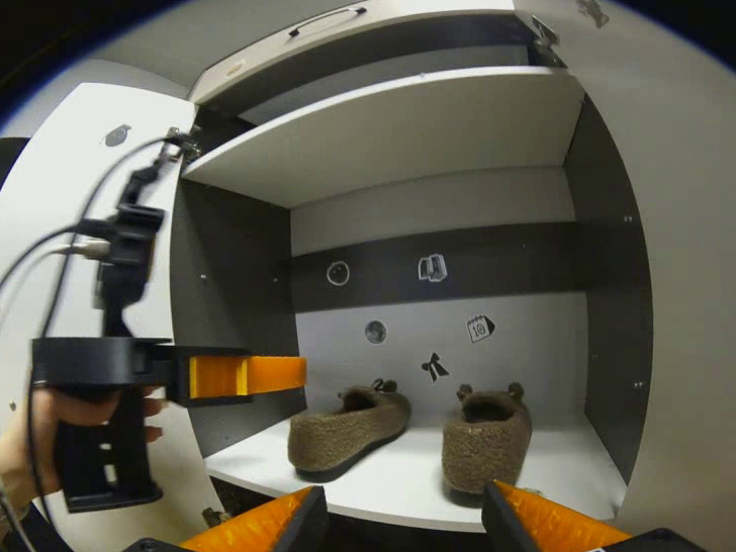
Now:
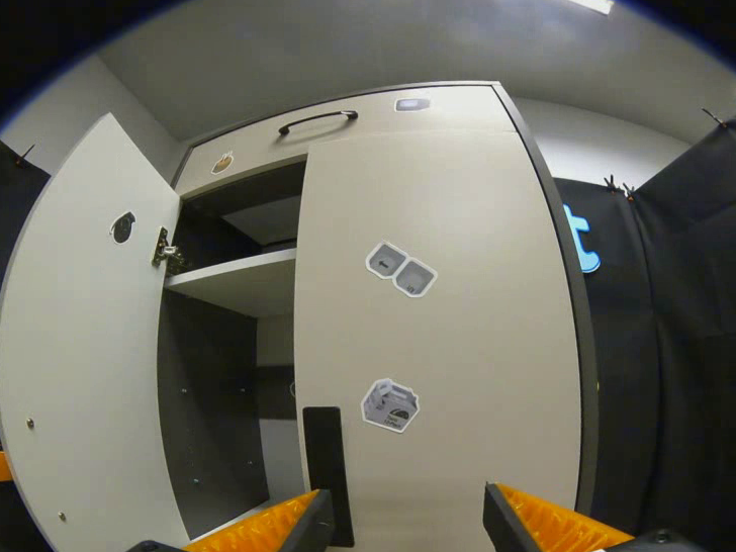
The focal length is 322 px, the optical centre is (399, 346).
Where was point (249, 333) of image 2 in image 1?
[282, 223]
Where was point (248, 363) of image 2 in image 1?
[282, 254]
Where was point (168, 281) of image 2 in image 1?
[183, 171]
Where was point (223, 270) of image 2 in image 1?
[239, 144]
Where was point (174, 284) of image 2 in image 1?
[190, 171]
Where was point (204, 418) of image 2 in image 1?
[227, 309]
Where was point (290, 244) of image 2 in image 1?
hidden
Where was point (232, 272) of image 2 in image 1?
[247, 144]
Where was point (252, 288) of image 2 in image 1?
[275, 166]
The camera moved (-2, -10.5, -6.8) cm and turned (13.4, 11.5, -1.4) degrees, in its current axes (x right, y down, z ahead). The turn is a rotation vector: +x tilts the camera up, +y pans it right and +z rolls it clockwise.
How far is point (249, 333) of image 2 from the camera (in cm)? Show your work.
Match in image 1: (282, 223)
Lens distortion: too large to triangulate
Depth ≈ 59.7 cm
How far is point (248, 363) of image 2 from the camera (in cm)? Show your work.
Match in image 1: (282, 254)
Lens distortion: too large to triangulate
Depth ≈ 58.6 cm
